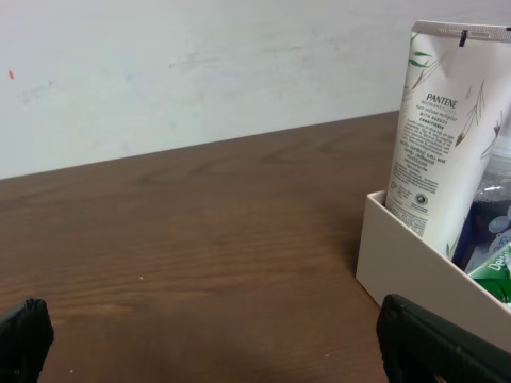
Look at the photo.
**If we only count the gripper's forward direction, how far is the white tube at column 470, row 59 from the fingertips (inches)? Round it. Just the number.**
5

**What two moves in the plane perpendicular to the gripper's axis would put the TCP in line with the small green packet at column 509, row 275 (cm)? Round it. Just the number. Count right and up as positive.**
(19, -7)

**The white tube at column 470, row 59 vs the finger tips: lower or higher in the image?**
Higher.

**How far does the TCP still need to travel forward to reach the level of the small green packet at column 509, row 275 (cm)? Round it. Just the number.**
10

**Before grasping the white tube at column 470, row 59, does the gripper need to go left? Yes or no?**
No.

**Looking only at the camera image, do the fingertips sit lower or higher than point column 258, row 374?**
Higher.

